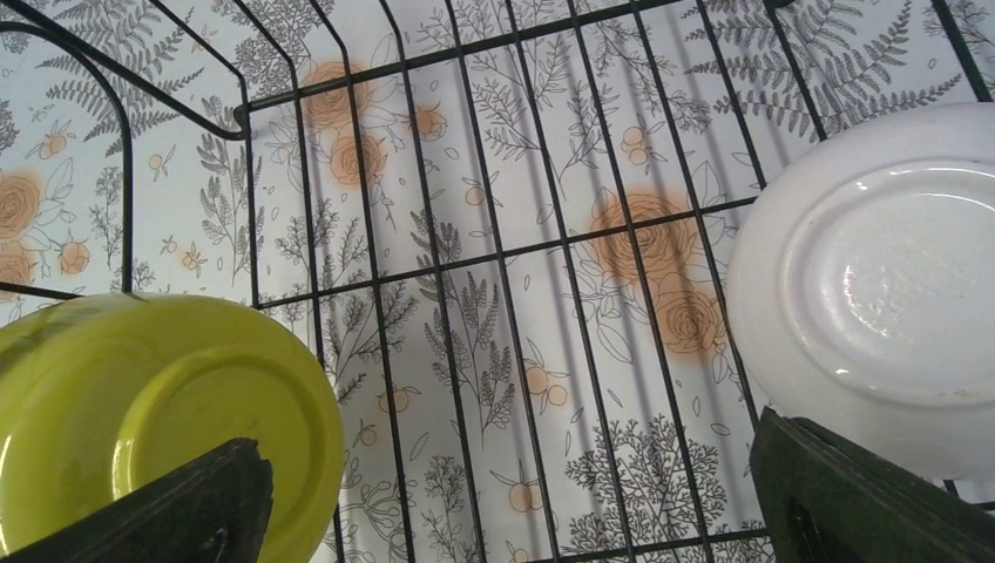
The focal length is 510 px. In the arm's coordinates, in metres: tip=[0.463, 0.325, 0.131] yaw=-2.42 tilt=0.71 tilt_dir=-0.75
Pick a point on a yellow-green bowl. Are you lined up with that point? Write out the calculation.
Yellow-green bowl: at (147, 375)
Going straight down, the gripper lands at: (539, 440)
Gap right in the picture ≈ -0.090 m
Gap up in the picture ≈ 0.018 m
Picture right, in the arm's axes = (cos(yaw), sin(yaw)) = (cos(-2.42), sin(-2.42)) = (-0.751, -0.661)
Picture up, in the arm's axes = (-sin(yaw), cos(yaw)) = (0.661, -0.751)
Move = gap right × picture right + gap up × picture up = -0.090 × (-0.751, -0.661) + 0.018 × (0.661, -0.751) = (0.079, 0.046) m
Goal = tip + move = (0.463, 0.325) + (0.079, 0.046) = (0.542, 0.371) m
Length of the move = √(0.079² + 0.046²) = 0.091 m
Lined up (within 0.02 m)? 0.091 ≥ 0.02, so no
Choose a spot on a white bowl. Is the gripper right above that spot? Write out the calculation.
White bowl: at (861, 269)
Going straight down, the gripper lands at: (539, 440)
Gap right in the picture ≈ 0.091 m
Gap up in the picture ≈ 0.046 m
Picture right, in the arm's axes = (cos(yaw), sin(yaw)) = (cos(-2.42), sin(-2.42)) = (-0.751, -0.661)
Picture up, in the arm's axes = (-sin(yaw), cos(yaw)) = (0.661, -0.751)
Move = gap right × picture right + gap up × picture up = 0.091 × (-0.751, -0.661) + 0.046 × (0.661, -0.751) = (-0.038, -0.095) m
Goal = tip + move = (0.463, 0.325) + (-0.038, -0.095) = (0.425, 0.230) m
Length of the move = √((-0.038)² + (-0.095)²) = 0.102 m
Lined up (within 0.02 m)? 0.102 ≥ 0.02, so no
